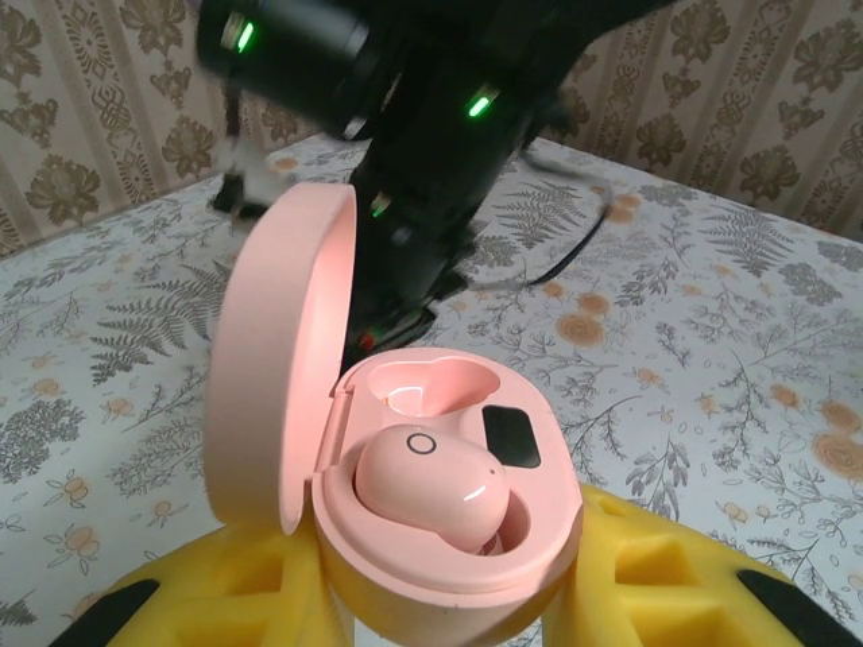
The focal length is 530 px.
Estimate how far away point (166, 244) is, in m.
0.501
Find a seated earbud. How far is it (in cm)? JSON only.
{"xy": [426, 479], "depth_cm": 6.7}
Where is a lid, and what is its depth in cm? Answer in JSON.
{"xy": [283, 320], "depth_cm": 5.1}
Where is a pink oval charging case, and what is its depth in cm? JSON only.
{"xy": [391, 562], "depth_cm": 6.2}
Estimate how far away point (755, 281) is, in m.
0.516
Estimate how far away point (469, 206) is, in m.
0.224
